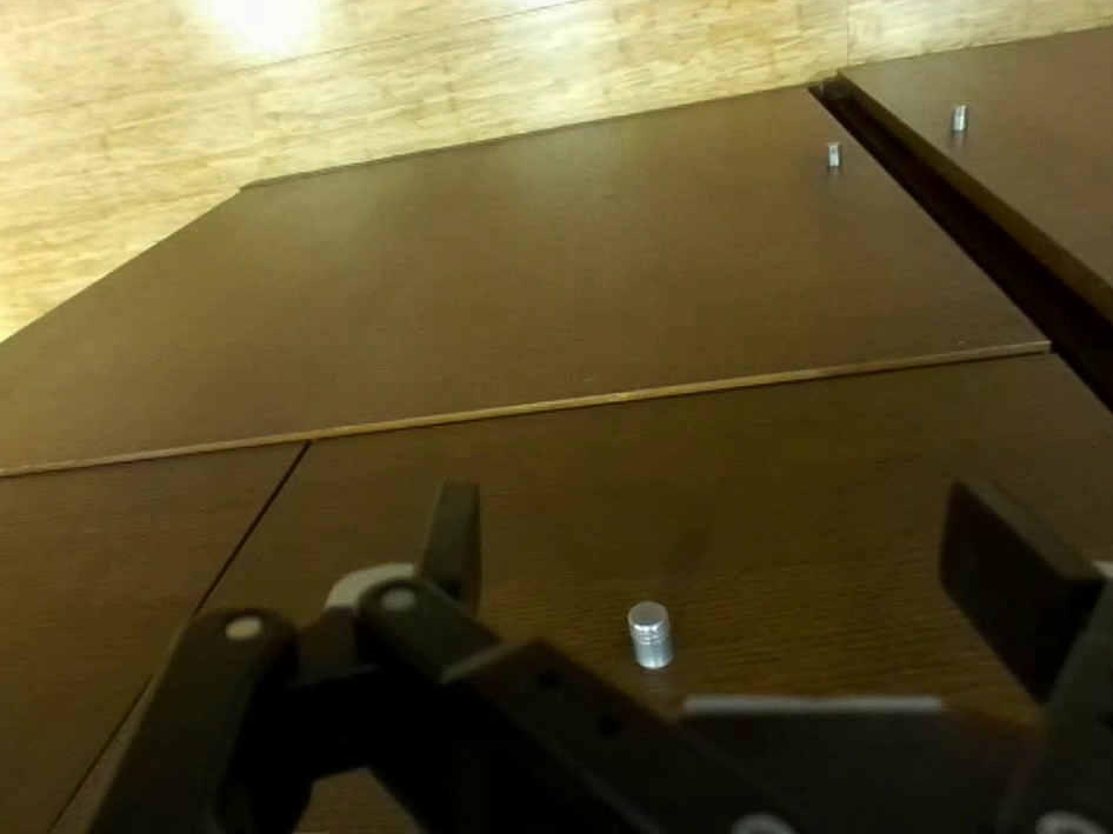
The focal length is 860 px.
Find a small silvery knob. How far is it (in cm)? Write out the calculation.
Pixel: (652, 638)
Edge pixels: (645, 602), (655, 670)
Size in pixels = sqrt((655 - 645)**2 + (670 - 602)**2) = 69 px
True size ~ 2.1 cm
Depth = focal length * true size / size in pixels = 860 * 2.1 / 69 = 26.2 cm
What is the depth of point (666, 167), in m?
0.786
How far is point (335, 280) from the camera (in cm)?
67.5
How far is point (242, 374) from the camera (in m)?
0.536
